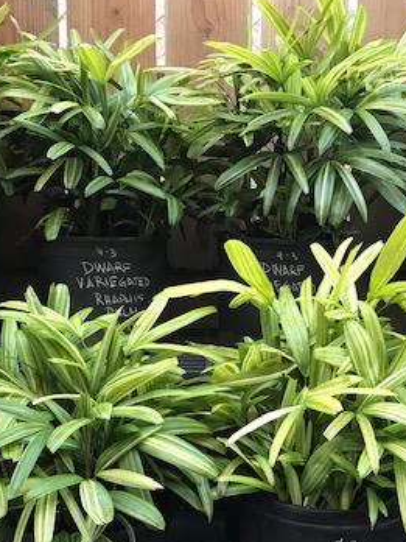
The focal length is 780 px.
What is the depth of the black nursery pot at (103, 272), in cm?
163.2
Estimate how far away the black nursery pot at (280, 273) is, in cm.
163.1
